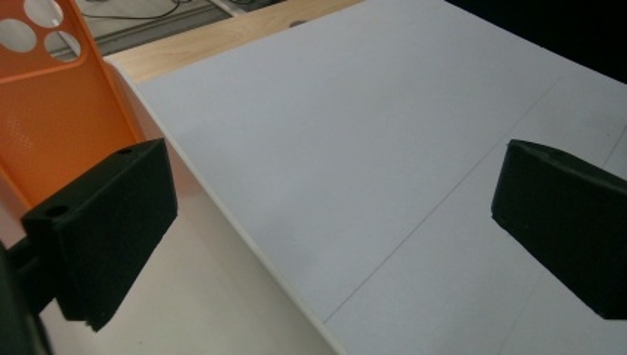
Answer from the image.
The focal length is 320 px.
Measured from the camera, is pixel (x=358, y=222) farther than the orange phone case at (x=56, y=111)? Yes.
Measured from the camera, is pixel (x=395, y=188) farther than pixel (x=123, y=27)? No.
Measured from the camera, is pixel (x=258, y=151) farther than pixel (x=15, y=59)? Yes.
